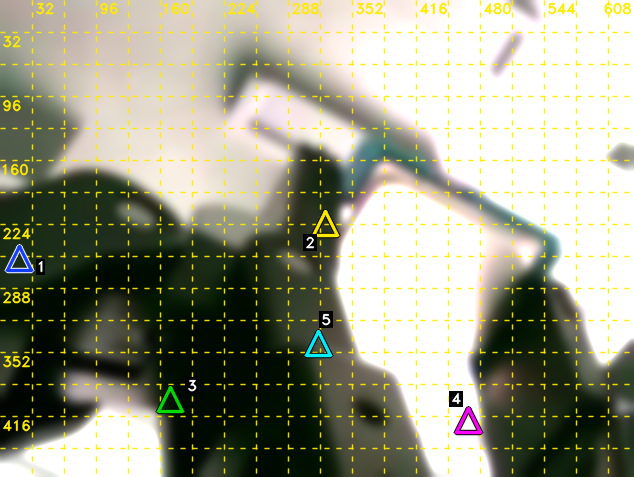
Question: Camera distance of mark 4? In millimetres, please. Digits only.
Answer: 307

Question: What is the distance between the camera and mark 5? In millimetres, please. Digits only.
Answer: 97

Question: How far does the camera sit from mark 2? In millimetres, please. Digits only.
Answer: 127

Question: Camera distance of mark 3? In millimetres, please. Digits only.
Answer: 112

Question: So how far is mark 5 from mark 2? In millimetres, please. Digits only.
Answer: 32

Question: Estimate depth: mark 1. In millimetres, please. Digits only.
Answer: 94

